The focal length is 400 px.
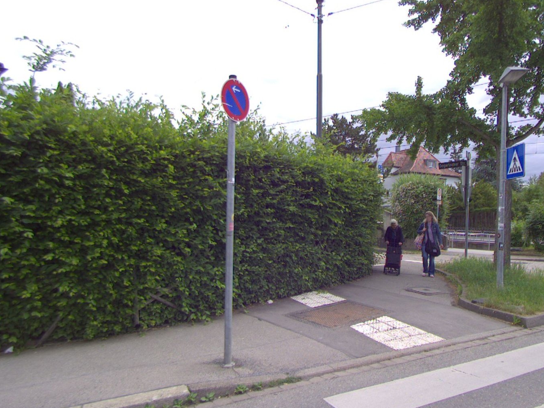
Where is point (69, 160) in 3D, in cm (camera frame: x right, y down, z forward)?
(-232, -48, 476)

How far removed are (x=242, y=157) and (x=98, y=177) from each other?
2133 mm

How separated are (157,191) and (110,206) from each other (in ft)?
1.98

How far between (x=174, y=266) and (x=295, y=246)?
2.55 m

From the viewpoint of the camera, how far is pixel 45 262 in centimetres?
450

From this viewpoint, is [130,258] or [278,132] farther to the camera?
[278,132]

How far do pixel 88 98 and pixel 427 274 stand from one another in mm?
8393

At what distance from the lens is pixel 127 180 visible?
16.7ft

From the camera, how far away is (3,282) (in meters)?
4.41

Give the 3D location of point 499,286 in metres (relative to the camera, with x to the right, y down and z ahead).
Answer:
(4.09, 1.43, 6.86)

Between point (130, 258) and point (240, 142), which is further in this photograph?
point (240, 142)

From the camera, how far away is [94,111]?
16.2 feet

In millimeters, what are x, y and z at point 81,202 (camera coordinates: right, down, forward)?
(-2216, -11, 4812)

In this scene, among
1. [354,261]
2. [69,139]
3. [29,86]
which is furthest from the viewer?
[354,261]

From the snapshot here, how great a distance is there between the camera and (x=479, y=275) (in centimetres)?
844

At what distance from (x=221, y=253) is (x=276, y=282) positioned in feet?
4.92

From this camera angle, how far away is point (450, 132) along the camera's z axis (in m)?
10.4

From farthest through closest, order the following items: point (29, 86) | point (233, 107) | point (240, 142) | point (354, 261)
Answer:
point (354, 261) > point (240, 142) > point (29, 86) > point (233, 107)

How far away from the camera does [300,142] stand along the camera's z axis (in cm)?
805

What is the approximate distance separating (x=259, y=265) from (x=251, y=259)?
170mm

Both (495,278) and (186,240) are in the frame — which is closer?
(186,240)

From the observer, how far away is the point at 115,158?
5.02 m

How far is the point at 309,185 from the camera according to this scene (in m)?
7.43
